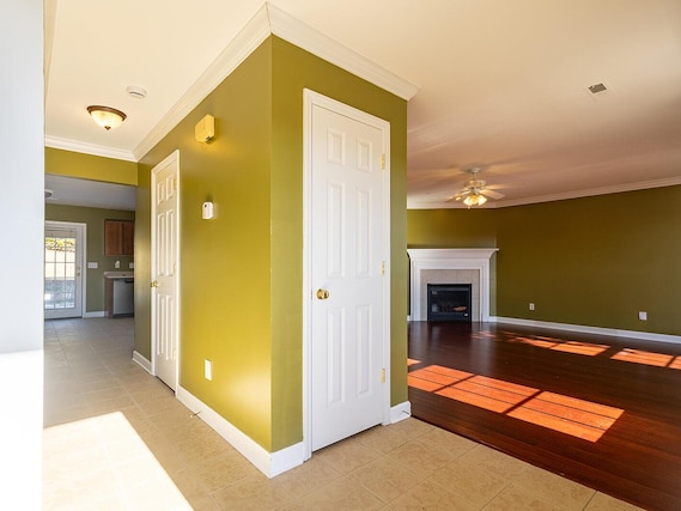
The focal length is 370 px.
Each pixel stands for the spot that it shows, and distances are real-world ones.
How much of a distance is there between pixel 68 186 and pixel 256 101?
5.21 metres

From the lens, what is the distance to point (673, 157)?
4485 millimetres

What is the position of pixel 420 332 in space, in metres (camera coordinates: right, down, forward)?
(1.39, 1.33, 6.43)

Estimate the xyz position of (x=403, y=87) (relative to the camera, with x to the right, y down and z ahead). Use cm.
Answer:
(46, -122, 271)

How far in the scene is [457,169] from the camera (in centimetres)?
514

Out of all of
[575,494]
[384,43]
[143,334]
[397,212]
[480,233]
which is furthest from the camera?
[480,233]

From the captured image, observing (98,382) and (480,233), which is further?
(480,233)

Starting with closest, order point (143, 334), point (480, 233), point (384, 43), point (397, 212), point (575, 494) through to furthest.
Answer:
point (575, 494) → point (384, 43) → point (397, 212) → point (143, 334) → point (480, 233)

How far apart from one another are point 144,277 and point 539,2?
4.22 m

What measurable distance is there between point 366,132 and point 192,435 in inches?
92.5

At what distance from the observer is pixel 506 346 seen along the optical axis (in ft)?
17.5

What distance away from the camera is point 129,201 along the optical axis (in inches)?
285

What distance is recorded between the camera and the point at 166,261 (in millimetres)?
3522

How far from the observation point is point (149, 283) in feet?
13.2

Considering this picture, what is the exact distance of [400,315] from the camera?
2.75 m

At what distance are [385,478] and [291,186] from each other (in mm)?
1677

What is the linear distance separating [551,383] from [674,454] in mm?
1352

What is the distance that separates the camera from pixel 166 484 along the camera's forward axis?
1.95 metres

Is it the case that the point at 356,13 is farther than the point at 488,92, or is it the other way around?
the point at 488,92

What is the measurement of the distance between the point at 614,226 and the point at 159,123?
679cm

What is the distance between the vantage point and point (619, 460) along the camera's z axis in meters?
2.21

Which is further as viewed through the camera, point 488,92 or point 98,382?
point 98,382

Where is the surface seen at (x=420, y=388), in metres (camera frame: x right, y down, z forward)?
(0.75, 1.24, 3.46)
